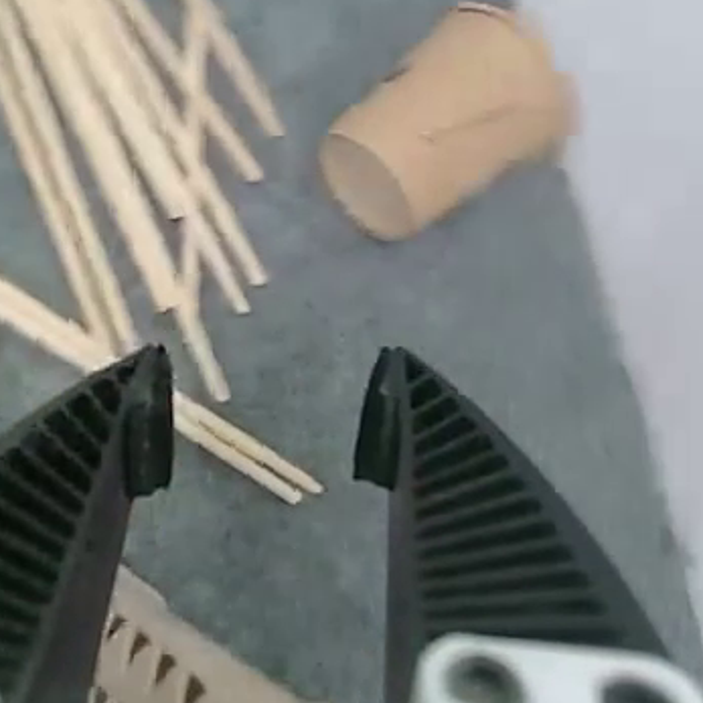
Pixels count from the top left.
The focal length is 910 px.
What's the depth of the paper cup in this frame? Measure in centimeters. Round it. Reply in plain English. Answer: From the look of it, the paper cup is 35 cm from the camera.
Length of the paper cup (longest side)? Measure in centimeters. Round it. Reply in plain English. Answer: At full length, the paper cup measures close to 10 cm.
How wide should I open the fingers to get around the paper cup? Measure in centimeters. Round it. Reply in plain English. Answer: The paper cup is approximately 6 cm in width.
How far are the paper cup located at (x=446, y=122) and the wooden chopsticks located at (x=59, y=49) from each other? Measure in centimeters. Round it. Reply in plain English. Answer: The Euclidean distance from the paper cup to the wooden chopsticks measures 15 cm.
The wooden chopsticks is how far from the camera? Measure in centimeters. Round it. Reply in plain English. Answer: Looking through the camera, the wooden chopsticks are about 33 cm away.
